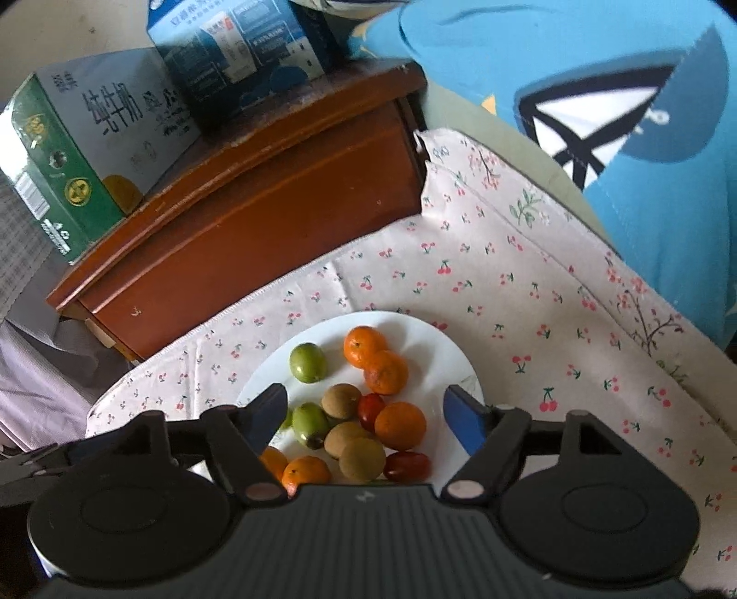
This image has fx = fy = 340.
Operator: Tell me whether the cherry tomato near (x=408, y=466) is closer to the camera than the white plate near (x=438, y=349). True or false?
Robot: True.
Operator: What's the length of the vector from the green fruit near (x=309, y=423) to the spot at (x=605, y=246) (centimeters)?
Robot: Somewhere around 21.6 cm.
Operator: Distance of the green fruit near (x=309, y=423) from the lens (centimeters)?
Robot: It's roughly 22.8 cm from the lens.
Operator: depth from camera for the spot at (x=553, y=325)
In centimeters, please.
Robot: I'd say 22.9 cm.
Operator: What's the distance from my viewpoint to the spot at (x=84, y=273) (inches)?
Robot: 11.2 in, roughly.
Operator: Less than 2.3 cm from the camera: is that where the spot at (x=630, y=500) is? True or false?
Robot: False.
